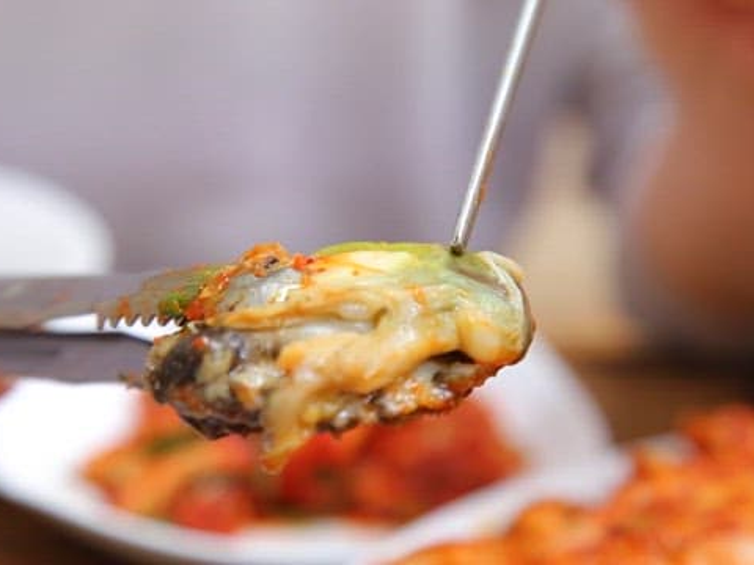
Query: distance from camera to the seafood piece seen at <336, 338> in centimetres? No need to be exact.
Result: 40
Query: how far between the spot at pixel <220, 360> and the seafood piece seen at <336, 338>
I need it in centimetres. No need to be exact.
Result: 2
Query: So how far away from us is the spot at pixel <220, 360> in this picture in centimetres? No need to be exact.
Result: 40
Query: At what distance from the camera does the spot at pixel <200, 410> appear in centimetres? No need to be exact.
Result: 40
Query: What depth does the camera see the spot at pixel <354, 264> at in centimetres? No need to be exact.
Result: 41
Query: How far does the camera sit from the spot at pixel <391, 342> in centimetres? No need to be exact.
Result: 40
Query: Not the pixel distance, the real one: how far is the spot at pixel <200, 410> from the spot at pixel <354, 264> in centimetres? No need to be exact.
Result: 4
